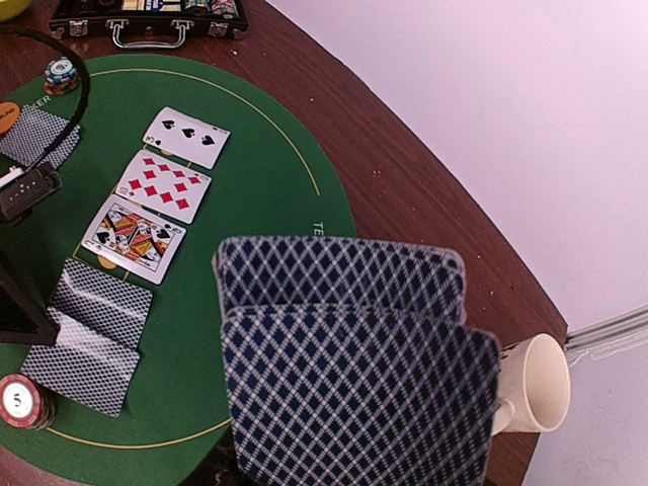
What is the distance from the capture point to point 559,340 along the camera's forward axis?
51.4 centimetres

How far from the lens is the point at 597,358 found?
0.482 m

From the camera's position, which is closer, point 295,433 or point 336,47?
point 295,433

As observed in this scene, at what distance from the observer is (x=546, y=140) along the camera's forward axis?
1.389ft

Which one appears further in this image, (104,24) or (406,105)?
(406,105)

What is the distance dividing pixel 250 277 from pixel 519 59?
0.495 metres

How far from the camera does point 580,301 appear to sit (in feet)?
1.682

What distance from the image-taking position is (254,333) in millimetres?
61

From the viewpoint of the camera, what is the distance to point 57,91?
11.11 inches

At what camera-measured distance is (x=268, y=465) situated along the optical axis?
61 millimetres

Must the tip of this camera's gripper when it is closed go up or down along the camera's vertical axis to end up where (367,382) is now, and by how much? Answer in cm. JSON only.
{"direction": "up", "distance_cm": 2.7}

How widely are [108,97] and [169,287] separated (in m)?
0.240

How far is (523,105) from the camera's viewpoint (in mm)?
417

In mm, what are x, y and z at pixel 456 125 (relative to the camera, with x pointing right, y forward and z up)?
(203, 503, 184)

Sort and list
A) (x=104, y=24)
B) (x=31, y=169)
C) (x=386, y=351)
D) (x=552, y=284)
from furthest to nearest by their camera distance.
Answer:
1. (x=552, y=284)
2. (x=104, y=24)
3. (x=31, y=169)
4. (x=386, y=351)

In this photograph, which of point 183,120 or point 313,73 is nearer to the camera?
point 183,120

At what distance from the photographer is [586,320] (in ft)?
1.713

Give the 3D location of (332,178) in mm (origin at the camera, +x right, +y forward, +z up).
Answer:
(4, 415, 75)

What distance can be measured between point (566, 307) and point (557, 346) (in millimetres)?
348

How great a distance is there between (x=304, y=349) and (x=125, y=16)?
505mm

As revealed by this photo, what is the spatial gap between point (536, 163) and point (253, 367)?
531 millimetres

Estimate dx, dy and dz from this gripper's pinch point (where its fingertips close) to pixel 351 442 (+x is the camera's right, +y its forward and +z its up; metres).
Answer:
(0.003, -0.029, 0.013)

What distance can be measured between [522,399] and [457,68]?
0.446 m

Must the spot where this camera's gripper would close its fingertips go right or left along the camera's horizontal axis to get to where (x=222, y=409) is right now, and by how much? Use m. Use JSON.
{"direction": "left", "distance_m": 0.090}

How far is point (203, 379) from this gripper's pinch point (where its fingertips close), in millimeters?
206

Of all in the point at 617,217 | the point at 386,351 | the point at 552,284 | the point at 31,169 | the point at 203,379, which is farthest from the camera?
the point at 552,284

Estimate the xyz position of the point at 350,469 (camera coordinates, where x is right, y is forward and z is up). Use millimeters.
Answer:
(5, 63, -49)
